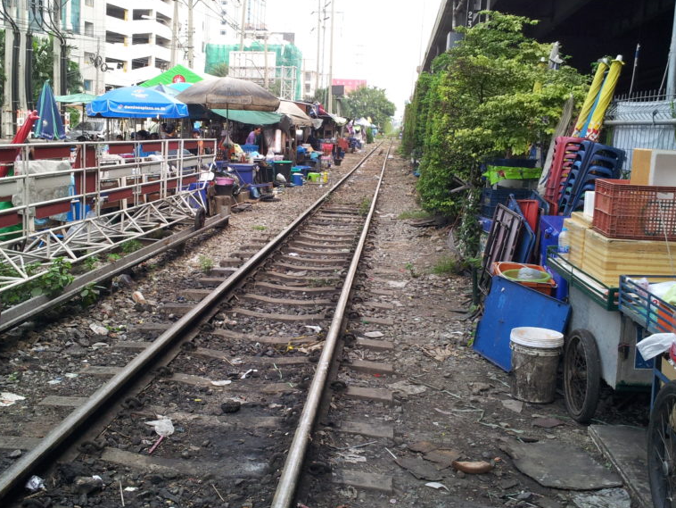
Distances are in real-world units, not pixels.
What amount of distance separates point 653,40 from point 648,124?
21.6 metres

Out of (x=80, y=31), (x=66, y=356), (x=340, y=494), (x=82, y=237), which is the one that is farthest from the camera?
(x=80, y=31)

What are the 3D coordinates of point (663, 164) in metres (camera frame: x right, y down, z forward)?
(2.45, -0.68, 5.45)

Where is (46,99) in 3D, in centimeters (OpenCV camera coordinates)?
(-781, -414, 1850)

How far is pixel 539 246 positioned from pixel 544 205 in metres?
0.64

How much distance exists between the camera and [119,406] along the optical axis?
5.08 metres

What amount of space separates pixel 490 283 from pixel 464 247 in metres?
2.55

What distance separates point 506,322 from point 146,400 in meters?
3.24

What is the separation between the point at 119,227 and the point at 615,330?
741cm

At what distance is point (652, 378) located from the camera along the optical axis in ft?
15.6

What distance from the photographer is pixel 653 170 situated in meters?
5.42

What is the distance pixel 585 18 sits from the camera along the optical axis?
26.0m

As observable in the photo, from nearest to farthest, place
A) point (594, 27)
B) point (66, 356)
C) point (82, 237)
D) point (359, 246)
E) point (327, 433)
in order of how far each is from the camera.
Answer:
point (327, 433) → point (66, 356) → point (82, 237) → point (359, 246) → point (594, 27)

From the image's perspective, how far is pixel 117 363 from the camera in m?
6.14

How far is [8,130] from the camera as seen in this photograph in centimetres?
2370

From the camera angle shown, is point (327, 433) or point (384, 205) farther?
point (384, 205)

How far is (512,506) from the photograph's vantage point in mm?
4217

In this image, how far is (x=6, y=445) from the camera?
450 centimetres

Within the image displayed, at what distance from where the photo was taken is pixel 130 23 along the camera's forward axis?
69281 millimetres

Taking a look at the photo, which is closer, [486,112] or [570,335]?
[570,335]

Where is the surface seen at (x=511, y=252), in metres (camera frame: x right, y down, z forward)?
(1.93, -0.02, 8.02)

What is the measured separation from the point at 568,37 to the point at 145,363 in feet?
92.6

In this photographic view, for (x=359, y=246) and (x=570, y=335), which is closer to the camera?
(x=570, y=335)
